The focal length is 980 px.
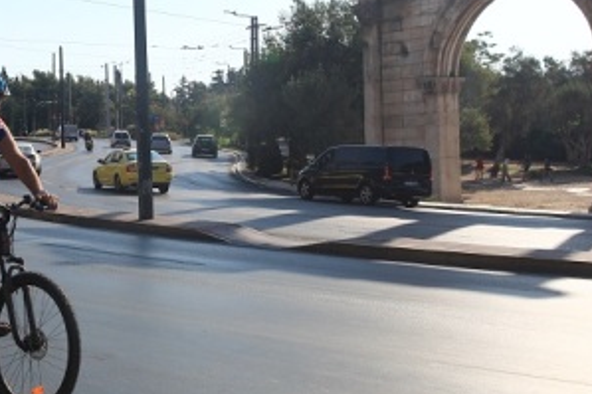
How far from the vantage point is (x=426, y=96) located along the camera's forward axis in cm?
3308

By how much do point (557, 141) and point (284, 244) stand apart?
174 feet

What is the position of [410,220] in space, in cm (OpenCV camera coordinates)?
(243, 52, 2180)

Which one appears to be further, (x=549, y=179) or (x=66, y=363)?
(x=549, y=179)

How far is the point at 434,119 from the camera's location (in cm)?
3299

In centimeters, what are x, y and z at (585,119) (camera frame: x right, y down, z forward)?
(1686, -456, 6088)

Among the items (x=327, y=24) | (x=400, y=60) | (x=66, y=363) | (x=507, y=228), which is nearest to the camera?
(x=66, y=363)

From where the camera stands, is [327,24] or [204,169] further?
[204,169]

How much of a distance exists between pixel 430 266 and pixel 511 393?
7203 millimetres

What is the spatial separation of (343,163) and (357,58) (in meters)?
18.0

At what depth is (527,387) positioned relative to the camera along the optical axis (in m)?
6.04

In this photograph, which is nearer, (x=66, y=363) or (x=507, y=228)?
(x=66, y=363)

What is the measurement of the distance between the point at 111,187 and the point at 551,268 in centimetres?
2458

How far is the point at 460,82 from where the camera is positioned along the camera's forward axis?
3345 cm

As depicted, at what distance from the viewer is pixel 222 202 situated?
28166 millimetres

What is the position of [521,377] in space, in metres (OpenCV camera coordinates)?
(1.37, 1.11, 6.30)

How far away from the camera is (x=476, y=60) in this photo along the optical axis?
58.1 metres

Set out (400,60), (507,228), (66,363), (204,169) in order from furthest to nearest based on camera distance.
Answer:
(204,169) → (400,60) → (507,228) → (66,363)

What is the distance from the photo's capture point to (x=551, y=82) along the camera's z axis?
60.3 meters

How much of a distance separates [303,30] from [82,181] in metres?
13.9

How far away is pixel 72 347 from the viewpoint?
4950 mm

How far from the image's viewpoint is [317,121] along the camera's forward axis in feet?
148

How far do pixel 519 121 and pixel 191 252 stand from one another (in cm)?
4831
